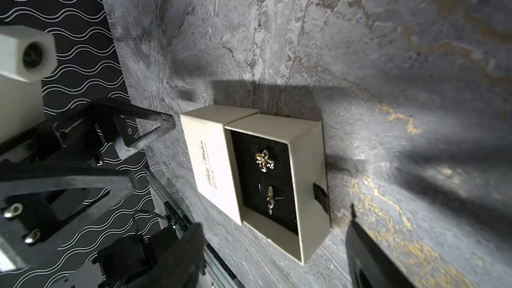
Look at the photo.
Which way must you shift to be aligned with the box @ (225, 132): left or right?
A) right B) left
-> B
How far forward until the jaws are level with the box @ (225, 132)?
A) 6.8 centimeters B) 3.8 centimeters C) 21.4 centimeters D) 12.0 centimeters
-> A
